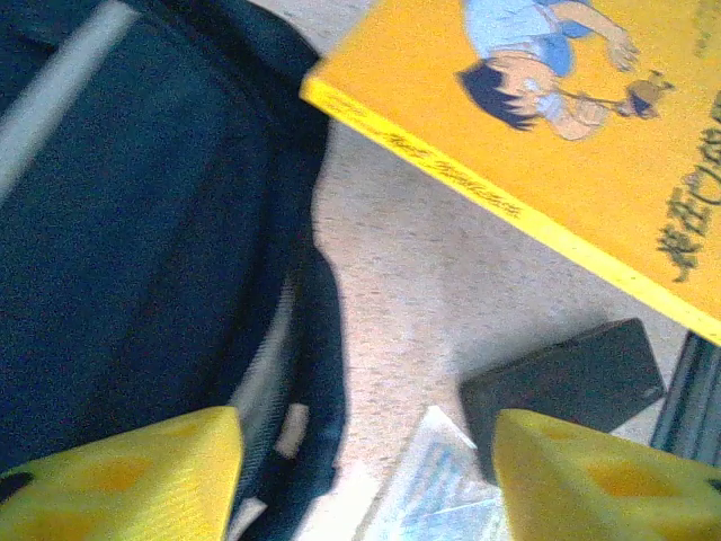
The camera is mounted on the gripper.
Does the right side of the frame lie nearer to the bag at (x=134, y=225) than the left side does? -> No.
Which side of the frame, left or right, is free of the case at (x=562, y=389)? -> Left.
